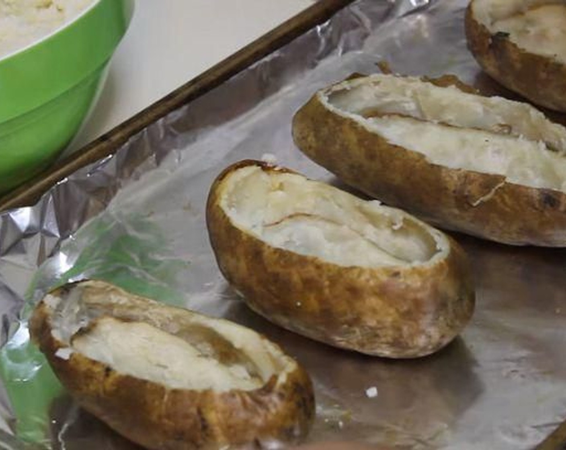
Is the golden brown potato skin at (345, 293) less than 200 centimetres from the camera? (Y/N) Y
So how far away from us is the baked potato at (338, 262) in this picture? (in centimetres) 70.3 centimetres
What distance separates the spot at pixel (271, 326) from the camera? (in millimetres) 739 millimetres
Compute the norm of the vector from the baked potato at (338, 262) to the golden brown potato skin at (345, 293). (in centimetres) 1.3 centimetres
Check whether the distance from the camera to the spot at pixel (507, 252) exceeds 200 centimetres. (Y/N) N
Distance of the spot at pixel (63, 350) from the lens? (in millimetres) 681 millimetres
